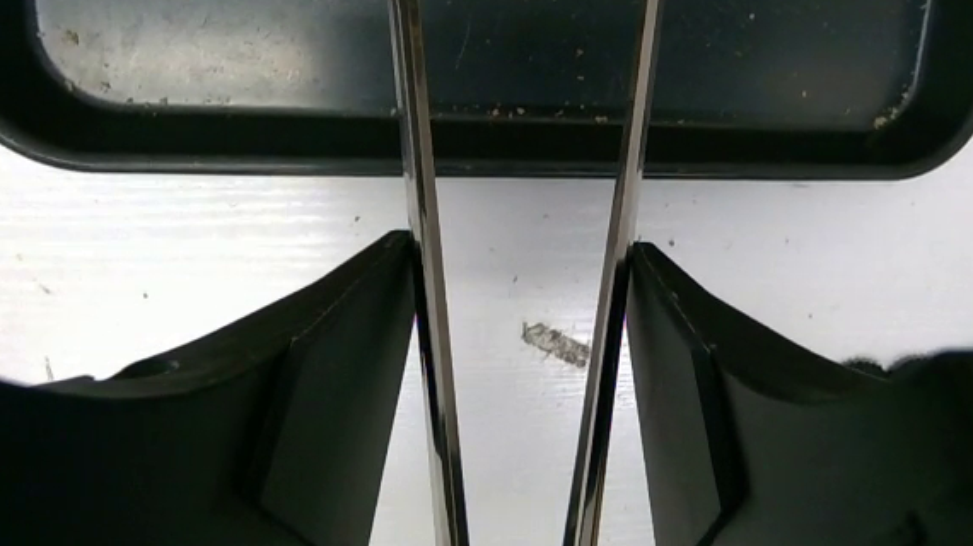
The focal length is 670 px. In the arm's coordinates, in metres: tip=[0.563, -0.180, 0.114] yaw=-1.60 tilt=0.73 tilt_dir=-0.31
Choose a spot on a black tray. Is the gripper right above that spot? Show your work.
Black tray: pixel (193, 24)
Going straight down, the gripper lands at: (473, 186)
Error right in the image ≈ -0.085 m
Error up in the image ≈ 0.052 m
Image right, in the arm's axes = (cos(yaw), sin(yaw)) = (cos(-1.60), sin(-1.60)) = (-0.029, -1.000)
Image up, in the arm's axes = (-sin(yaw), cos(yaw)) = (1.000, -0.029)
Move = error right · image right + error up · image up = -0.085 · (-0.029, -1.000) + 0.052 · (1.000, -0.029) = (0.054, 0.083) m
Target = tip + move = (0.563, -0.180) + (0.054, 0.083) = (0.617, -0.097) m
Length of the move = √(0.054² + 0.083²) = 0.099 m
Lined up (within 0.02 m)? 0.099 ≥ 0.02, so no
